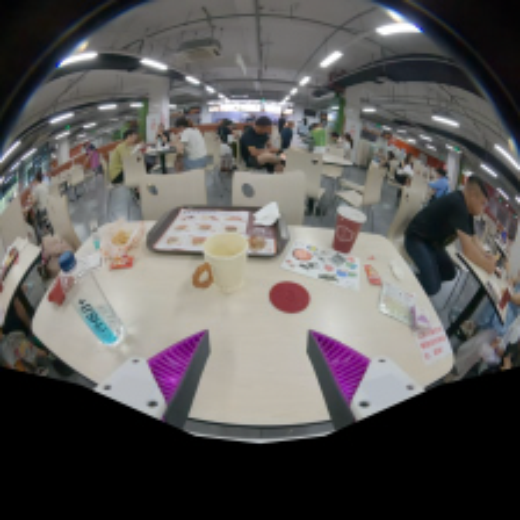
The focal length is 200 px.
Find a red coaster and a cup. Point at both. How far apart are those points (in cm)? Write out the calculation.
Red coaster: at (289, 295), depth ≈ 44.0 cm
Cup: at (230, 247), depth ≈ 44.1 cm
Difference across the image ≈ 16.7 cm
Depth difference = 44.1 - 44.0 = 0.1 cm
Distance = √(difference across the image² + depth difference²) = √(16.7² + 0.1²) = 16.7 cm
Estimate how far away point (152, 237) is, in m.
0.554
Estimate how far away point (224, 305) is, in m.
0.408
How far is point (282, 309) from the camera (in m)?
0.409
